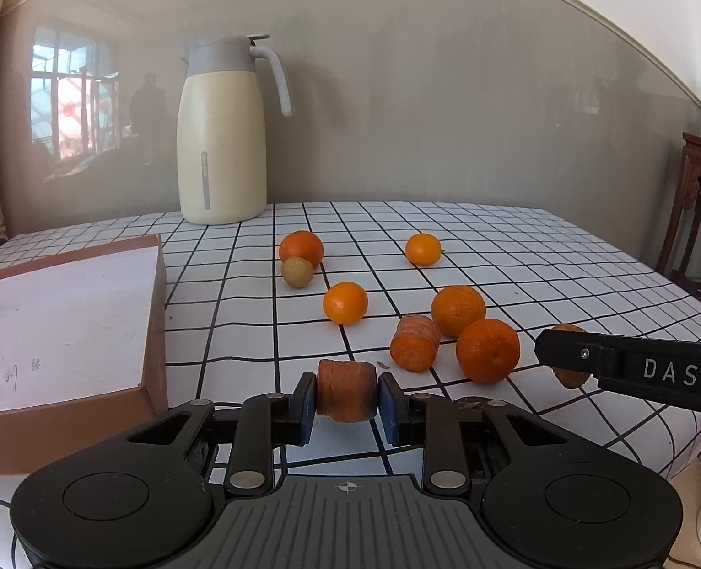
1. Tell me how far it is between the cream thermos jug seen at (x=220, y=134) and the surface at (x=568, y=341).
43.5cm
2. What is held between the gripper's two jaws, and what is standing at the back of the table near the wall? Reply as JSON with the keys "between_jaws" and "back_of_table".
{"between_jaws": "a chunk of carrot", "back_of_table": "a cream jug with a grey top and handle"}
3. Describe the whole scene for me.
A black gripper is reaching over a table, holding an orange-coloured piece that looks like carrot. Several round orange fruits and a few other pieces of produce are scattered on the table, with an open cardboard box with a white inside at the left. A tall pitcher stands at the back, in front of a shiny greyish wall that reflects a window.
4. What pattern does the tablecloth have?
Black grid lines on white
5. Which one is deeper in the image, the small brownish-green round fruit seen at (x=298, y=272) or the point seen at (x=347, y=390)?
the small brownish-green round fruit
